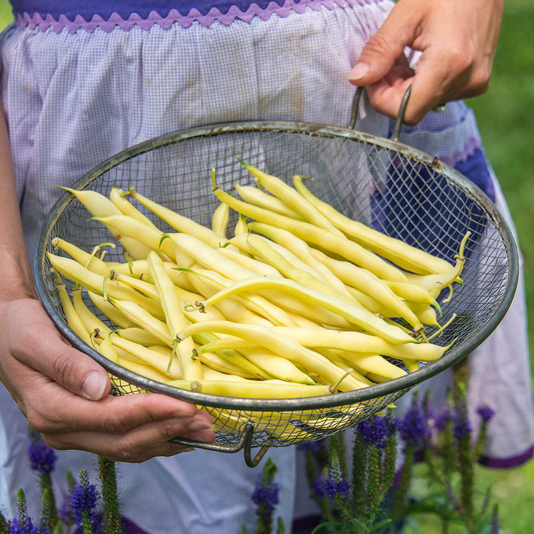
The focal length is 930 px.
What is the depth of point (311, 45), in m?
0.671
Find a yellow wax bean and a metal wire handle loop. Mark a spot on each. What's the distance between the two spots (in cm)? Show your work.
Yellow wax bean: at (319, 300), depth ≈ 57.3 cm
Metal wire handle loop: at (235, 448), depth ≈ 50.8 cm
Offset in the image plane ≈ 9.3 cm
Depth offset = 57.3 - 50.8 = 6.5 cm
Straight-line distance = √(offset in the image plane² + depth offset²) = √(9.3² + 6.5²) = 11.3 cm
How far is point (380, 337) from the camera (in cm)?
56.9
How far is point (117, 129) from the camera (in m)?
0.688
